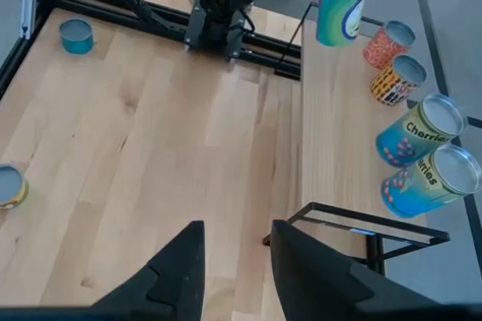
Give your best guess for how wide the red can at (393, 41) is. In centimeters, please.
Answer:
Close to 5.2 centimeters.
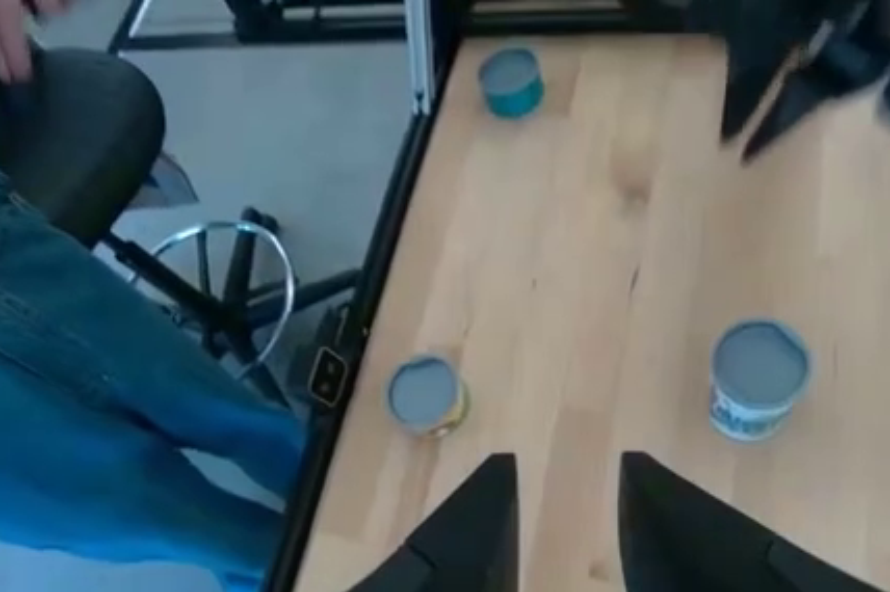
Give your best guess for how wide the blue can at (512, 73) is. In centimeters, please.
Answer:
Close to 6.0 centimeters.
